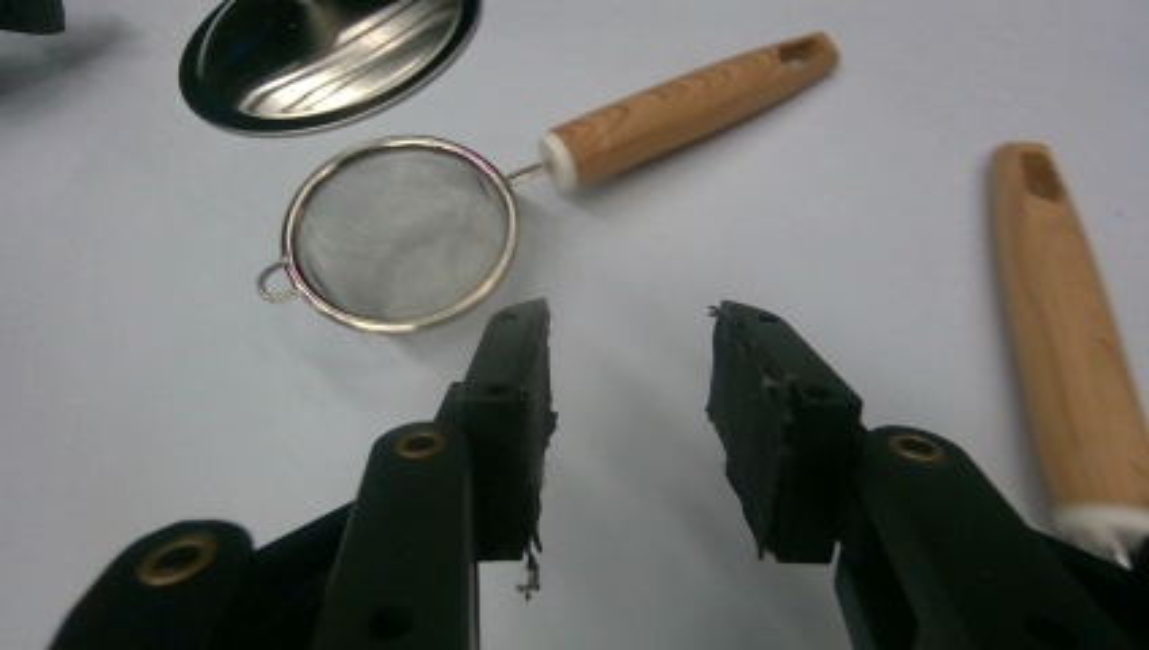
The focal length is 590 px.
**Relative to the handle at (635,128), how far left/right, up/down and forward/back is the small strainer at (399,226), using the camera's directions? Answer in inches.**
Left by 3.2 inches / down by 1.2 inches / forward by 0.5 inches.

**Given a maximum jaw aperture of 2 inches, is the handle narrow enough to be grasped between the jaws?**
Yes.

